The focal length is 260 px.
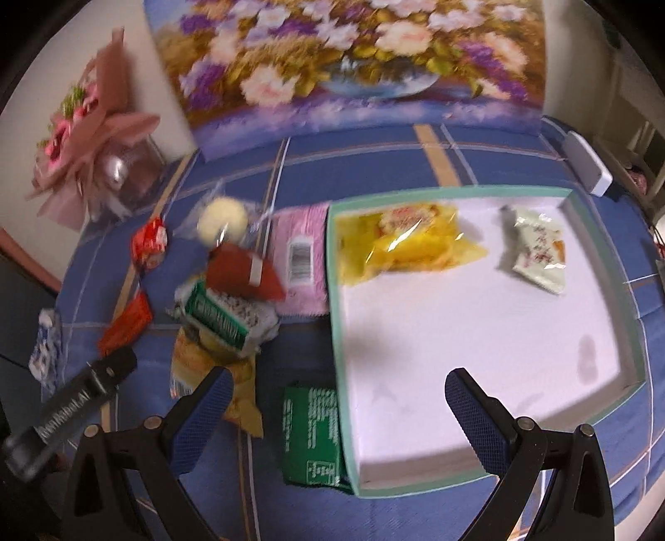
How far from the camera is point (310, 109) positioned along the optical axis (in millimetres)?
302

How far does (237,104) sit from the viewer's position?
288 millimetres

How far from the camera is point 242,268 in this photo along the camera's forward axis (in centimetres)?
17.5

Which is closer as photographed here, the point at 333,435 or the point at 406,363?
the point at 333,435

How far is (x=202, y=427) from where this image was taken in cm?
7.2

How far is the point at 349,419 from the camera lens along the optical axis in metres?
0.14

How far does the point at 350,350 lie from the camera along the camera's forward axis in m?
0.19

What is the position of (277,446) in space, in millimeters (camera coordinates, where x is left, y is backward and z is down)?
(45, -166, 118)

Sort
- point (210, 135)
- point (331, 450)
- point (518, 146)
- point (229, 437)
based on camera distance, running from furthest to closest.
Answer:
point (210, 135) > point (518, 146) > point (229, 437) > point (331, 450)

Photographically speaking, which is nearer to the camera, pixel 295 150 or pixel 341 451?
pixel 341 451

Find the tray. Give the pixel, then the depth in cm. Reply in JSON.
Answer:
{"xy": [335, 316], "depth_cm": 17.3}

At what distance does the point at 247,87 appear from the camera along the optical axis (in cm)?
26.6

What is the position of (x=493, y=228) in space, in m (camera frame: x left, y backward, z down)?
(-0.154, -0.211, -0.062)

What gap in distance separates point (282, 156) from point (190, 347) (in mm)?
282

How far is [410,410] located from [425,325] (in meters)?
0.07

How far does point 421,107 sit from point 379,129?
75 mm

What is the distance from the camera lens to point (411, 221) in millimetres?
171

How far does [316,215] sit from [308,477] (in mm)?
201
